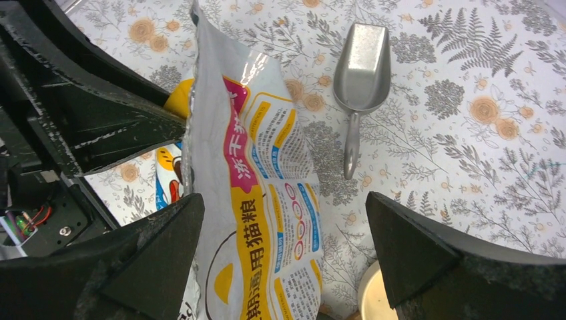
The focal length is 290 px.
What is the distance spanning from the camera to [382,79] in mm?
422

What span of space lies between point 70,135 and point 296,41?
36.9 centimetres

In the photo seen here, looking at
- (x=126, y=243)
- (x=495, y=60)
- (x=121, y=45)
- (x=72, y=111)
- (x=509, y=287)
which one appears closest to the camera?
(x=509, y=287)

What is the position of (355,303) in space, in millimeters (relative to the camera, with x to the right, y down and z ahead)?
(97, 195, 399)

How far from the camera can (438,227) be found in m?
0.095

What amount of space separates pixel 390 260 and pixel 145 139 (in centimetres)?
17.9

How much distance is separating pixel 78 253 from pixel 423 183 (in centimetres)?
42.4

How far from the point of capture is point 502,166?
40.8cm

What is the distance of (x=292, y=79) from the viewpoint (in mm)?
453

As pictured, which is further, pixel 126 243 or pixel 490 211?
pixel 490 211

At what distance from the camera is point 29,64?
14.6 centimetres

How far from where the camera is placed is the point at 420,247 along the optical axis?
91 mm

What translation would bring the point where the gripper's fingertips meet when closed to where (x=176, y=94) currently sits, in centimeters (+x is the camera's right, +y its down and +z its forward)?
(-8.0, -6.9, 6.2)

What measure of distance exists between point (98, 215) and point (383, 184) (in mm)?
439

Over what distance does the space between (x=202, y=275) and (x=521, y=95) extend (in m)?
0.501

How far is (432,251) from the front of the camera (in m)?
0.083

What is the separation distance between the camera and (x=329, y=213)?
1.376 feet

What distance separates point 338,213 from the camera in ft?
1.372

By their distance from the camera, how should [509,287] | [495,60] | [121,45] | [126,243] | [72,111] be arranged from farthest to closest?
1. [121,45]
2. [495,60]
3. [72,111]
4. [126,243]
5. [509,287]

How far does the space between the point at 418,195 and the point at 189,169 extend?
1.159ft

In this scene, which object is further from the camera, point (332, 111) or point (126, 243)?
point (332, 111)

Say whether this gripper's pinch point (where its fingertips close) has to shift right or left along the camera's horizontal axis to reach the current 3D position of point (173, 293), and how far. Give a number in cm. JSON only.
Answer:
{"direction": "left", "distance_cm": 4.3}

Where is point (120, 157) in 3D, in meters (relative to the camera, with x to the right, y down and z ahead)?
(-0.117, -0.004, 0.203)

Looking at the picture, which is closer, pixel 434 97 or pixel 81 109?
pixel 81 109

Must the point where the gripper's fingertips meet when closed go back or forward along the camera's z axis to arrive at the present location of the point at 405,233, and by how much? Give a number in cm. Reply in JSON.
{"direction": "back", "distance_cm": 4.7}

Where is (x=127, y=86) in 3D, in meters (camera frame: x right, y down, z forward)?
(-0.114, -0.056, 0.207)

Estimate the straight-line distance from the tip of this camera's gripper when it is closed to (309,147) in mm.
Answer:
292
